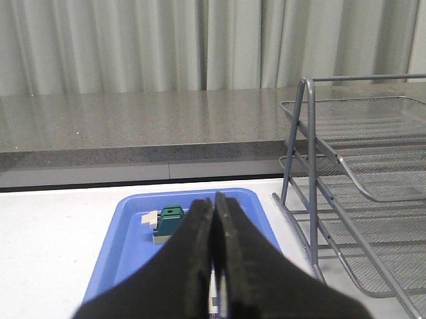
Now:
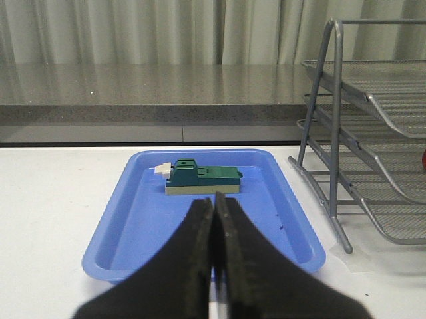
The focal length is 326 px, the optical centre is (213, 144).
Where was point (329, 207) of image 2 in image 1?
[311, 254]
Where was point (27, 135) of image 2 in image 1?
[14, 180]
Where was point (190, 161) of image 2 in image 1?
[177, 209]
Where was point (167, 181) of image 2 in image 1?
[154, 231]
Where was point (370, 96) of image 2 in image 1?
[340, 159]
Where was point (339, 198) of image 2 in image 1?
[319, 243]
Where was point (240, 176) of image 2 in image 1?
hidden
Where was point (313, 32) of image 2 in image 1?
[294, 56]
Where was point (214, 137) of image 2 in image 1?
[200, 174]
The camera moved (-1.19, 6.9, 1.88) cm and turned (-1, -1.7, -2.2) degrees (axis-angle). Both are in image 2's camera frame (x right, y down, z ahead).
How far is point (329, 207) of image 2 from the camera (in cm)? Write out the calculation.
Match in image 1: (311, 254)
Lens distortion: small
Corrected for the turn = (311, 254) rotated by (1, 1.7, 2.2) degrees = (317, 253)
Parallax in y = 253 − 207 = 46 px
Pixels from centre = 253 − 144 = 109 px
Depth = (focal length × move down − pixels from centre × move ahead) ÷ parallax = (326 × 6.9 − 109 × 1.88) ÷ 46 = (2249.4 − 204.92) ÷ 46 = 2044.48 ÷ 46 = 44.4 cm
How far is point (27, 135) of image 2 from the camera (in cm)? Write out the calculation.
Match in image 1: (14, 180)
Lens distortion: small
Corrected for the turn = (14, 180) rotated by (1, 1.7, 2.2) degrees = (26, 166)
Parallax in y = 166 − 135 = 31 px
Pixels from centre = 166 − 144 = 22 px
Depth = (focal length × move down − pixels from centre × move ahead) ÷ parallax = (326 × 6.9 − 22 × 1.88) ÷ 31 = (2249.4 − 41.36) ÷ 31 = 2208.04 ÷ 31 = 71.2 cm
